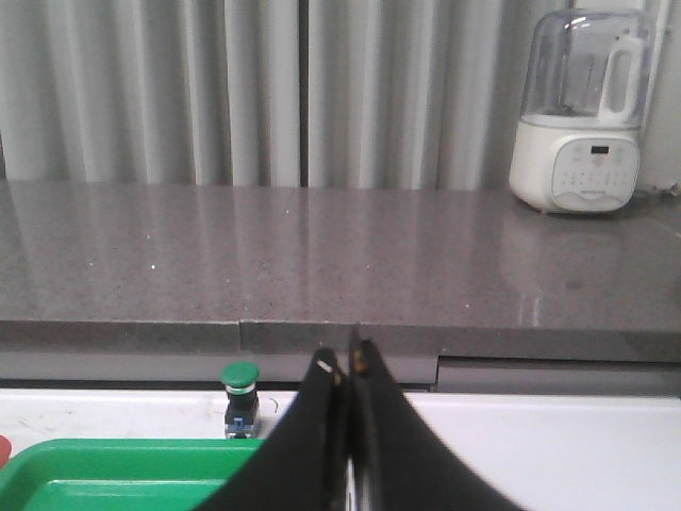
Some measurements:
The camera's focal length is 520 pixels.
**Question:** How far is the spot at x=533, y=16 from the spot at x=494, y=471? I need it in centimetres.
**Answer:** Approximately 87.3 cm

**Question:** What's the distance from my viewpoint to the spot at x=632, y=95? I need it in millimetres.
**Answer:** Approximately 906 mm

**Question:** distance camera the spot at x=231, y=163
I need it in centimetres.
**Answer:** Approximately 113.5 cm

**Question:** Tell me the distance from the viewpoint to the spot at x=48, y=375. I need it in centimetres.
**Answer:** Approximately 62.1 cm

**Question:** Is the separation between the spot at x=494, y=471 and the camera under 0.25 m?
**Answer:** Nope

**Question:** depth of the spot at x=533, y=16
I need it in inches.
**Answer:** Approximately 40.5 in

